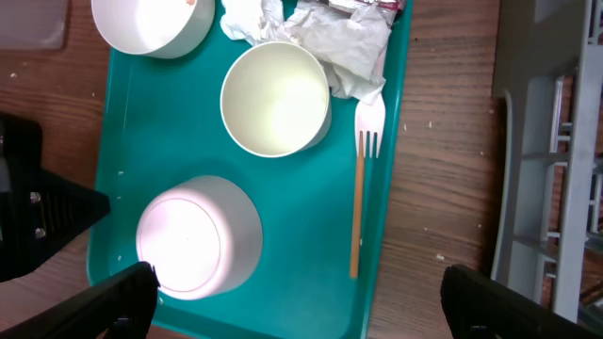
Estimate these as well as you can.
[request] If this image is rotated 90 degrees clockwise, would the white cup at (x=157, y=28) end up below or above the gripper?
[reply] above
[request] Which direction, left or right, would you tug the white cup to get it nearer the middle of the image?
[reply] right
